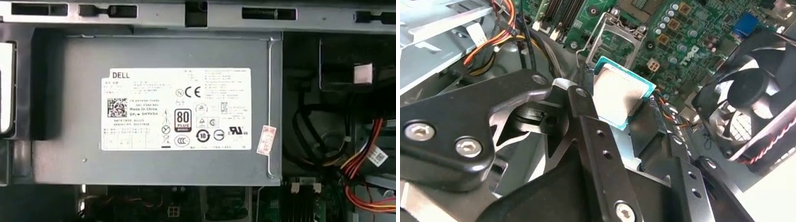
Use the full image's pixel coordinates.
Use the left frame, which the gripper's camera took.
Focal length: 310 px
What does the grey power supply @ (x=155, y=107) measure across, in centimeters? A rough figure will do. 8 centimeters
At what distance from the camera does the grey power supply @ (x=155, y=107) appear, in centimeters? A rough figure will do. 16 centimeters
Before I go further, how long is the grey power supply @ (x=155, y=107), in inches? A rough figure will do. 5 inches
